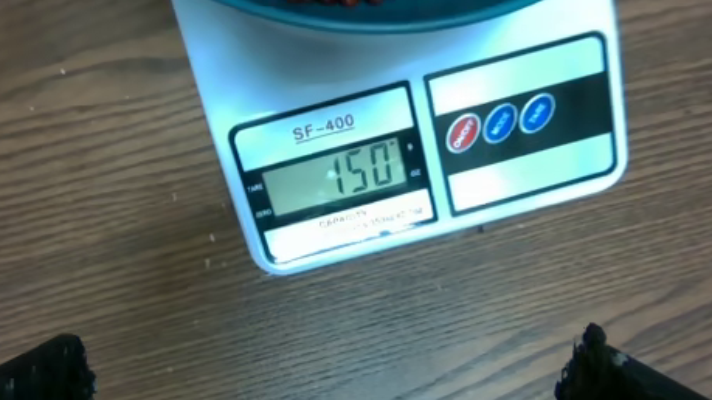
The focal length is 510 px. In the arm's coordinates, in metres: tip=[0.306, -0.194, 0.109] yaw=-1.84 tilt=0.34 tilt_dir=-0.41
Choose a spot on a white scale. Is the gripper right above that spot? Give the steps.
White scale: at (396, 138)
Spot straight below the gripper: (323, 241)
Error right in the image ≈ 0.026 m
Error up in the image ≈ 0.040 m
Image right, in the arm's axes = (cos(yaw), sin(yaw)) = (cos(-1.84), sin(-1.84)) = (-0.266, -0.964)
Image up, in the arm's axes = (-sin(yaw), cos(yaw)) = (0.964, -0.266)
Move = error right × image right + error up × image up = 0.026 × (-0.266, -0.964) + 0.040 × (0.964, -0.266) = (0.032, -0.036) m
Goal = tip + move = (0.306, -0.194) + (0.032, -0.036) = (0.338, -0.230) m
Length of the move = √(0.032² + (-0.036)²) = 0.048 m
Lined up (within 0.02 m)? 0.048 ≥ 0.02, so no
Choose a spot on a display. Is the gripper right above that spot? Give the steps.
Display: at (342, 175)
Spot straight below the gripper: (323, 241)
Error right in the image ≈ 0.006 m
Error up in the image ≈ 0.027 m
Image right, in the arm's axes = (cos(yaw), sin(yaw)) = (cos(-1.84), sin(-1.84)) = (-0.266, -0.964)
Image up, in the arm's axes = (-sin(yaw), cos(yaw)) = (0.964, -0.266)
Move = error right × image right + error up × image up = 0.006 × (-0.266, -0.964) + 0.027 × (0.964, -0.266) = (0.024, -0.013) m
Goal = tip + move = (0.306, -0.194) + (0.024, -0.013) = (0.330, -0.207) m
Length of the move = √(0.024² + (-0.013)²) = 0.027 m
Lined up (within 0.02 m)? 0.027 ≥ 0.02, so no
